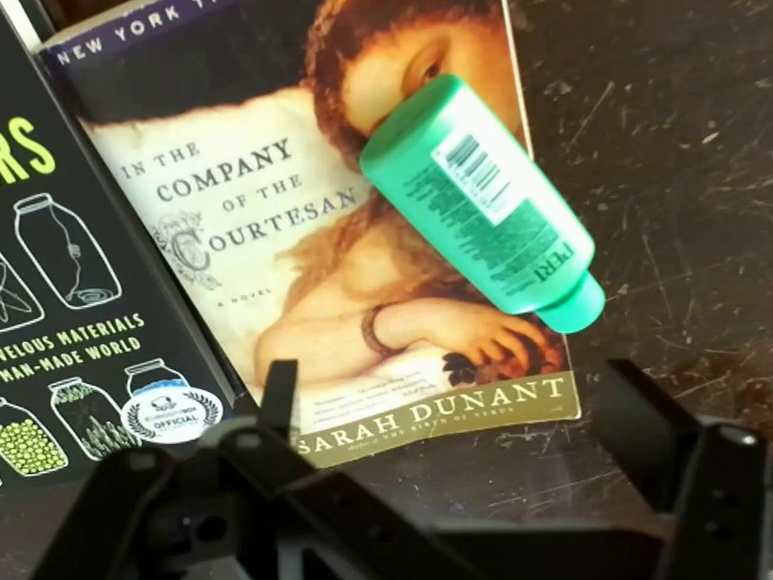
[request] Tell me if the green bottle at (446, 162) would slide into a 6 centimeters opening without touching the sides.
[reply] yes
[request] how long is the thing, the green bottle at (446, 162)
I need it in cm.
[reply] 10
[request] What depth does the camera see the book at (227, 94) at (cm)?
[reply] 19
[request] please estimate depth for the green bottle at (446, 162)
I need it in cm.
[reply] 17
